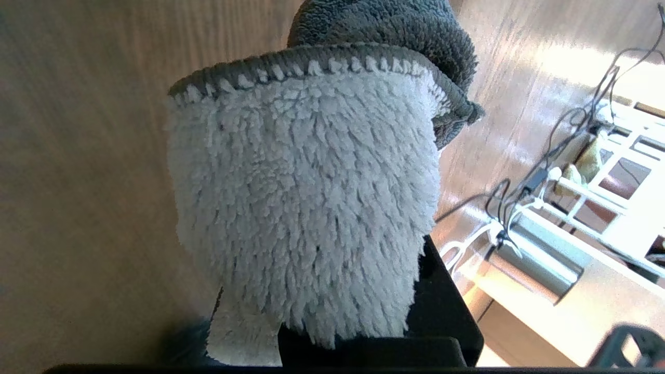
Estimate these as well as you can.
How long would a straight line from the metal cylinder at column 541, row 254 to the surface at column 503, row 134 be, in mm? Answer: 778 mm
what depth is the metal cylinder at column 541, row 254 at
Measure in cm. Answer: 129.2 cm
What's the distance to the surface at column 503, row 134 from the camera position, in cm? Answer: 75.2 cm
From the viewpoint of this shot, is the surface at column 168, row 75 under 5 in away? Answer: no
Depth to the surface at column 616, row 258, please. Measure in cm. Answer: 121.2 cm
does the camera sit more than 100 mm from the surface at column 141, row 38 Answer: yes
